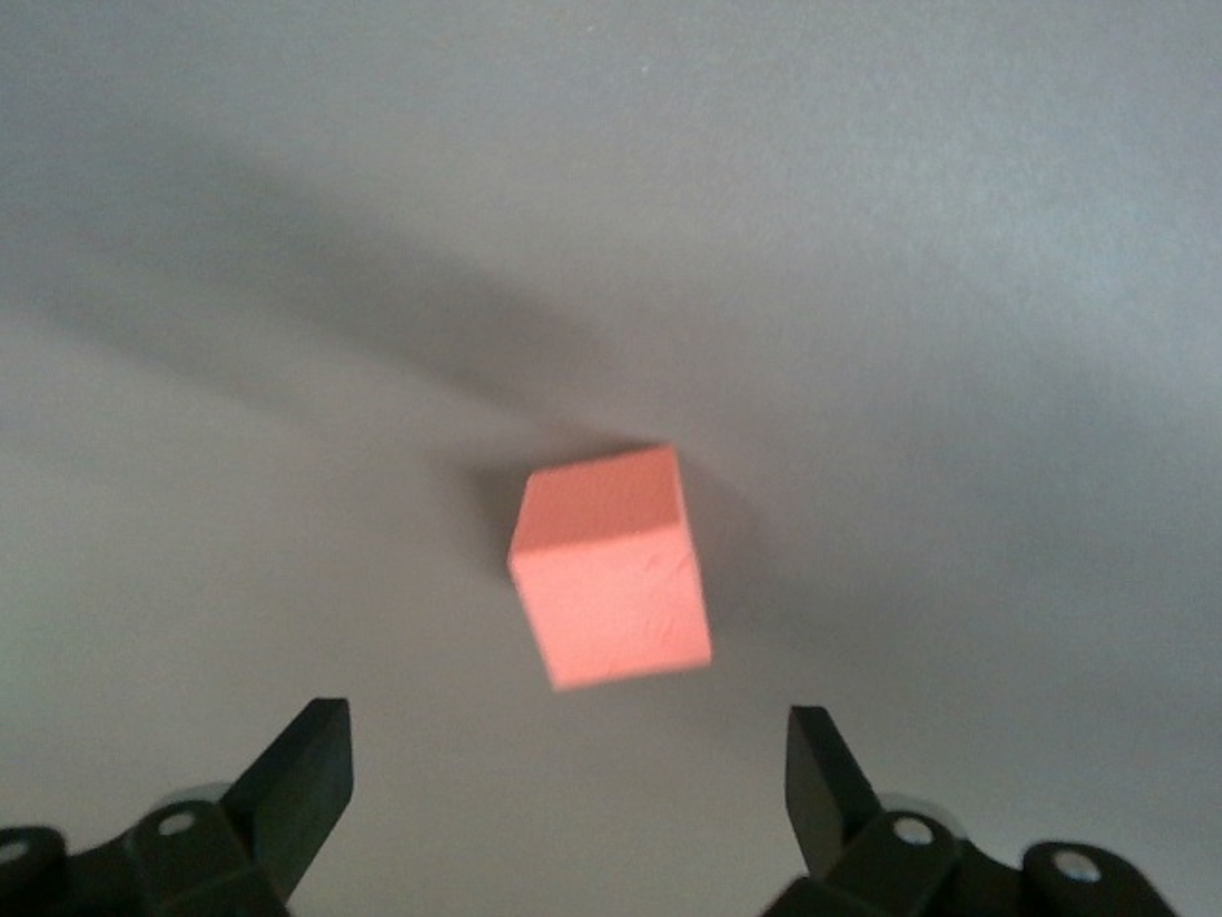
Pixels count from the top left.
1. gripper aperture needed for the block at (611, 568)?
Just about 63 millimeters.
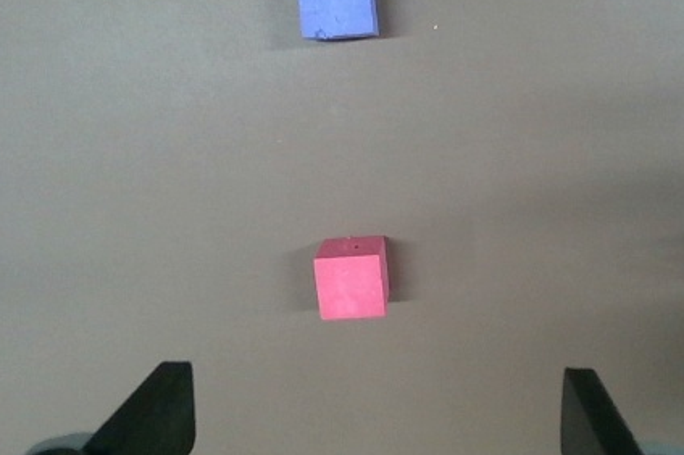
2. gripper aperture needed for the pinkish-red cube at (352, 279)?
Just about 66 millimeters.
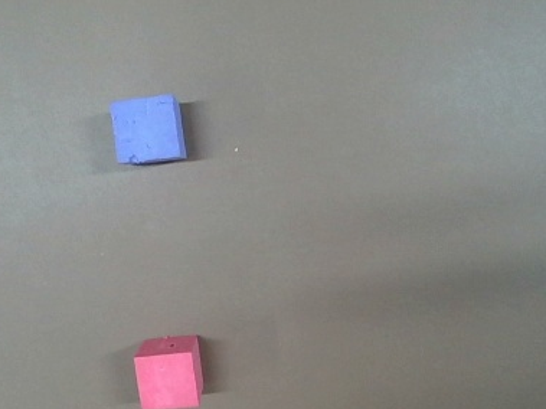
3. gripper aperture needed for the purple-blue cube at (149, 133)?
Just about 68 millimeters.
